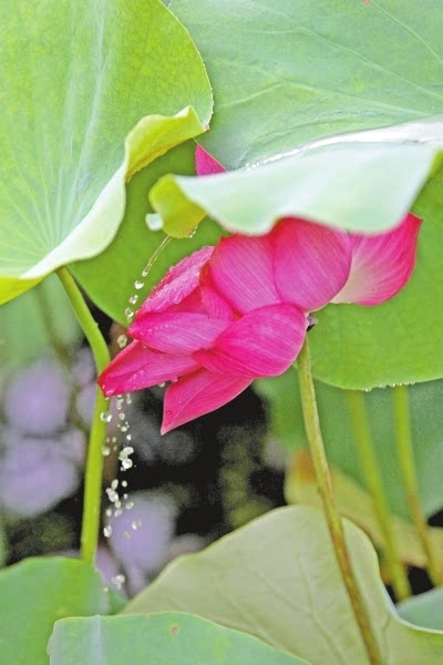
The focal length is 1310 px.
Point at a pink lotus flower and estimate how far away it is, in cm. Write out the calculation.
Location: (249, 307)
Edges: (103, 387), (418, 218)
Size in the image = √((418 − 103)² + (387 − 218)²) = 357 px
Physical size ≈ 19.2 cm
Distance = focal length × physical size ÷ size in the image = 1310 × 19.2 ÷ 357 = 70.5 cm
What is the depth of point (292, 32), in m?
0.83
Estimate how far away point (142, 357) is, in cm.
73.9
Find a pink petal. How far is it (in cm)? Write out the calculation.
Location: (258, 343)
Edges: (203, 366), (307, 321)
Size in the image = √((307 − 203)² + (366 − 321)²) = 113 px
Physical size ≈ 6.1 cm
Distance = focal length × physical size ÷ size in the image = 1310 × 6.1 ÷ 113 = 70.7 cm
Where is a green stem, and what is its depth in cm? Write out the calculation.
Location: (331, 503)
Edges: (305, 339), (371, 663)
Size in the image = √((371 − 305)² + (663 − 339)²) = 331 px
Physical size ≈ 19.4 cm
Distance = focal length × physical size ÷ size in the image = 1310 × 19.4 ÷ 331 = 76.8 cm
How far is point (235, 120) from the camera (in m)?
0.81
